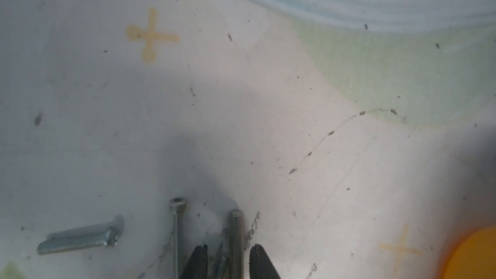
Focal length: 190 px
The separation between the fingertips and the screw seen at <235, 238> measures 6 millimeters.
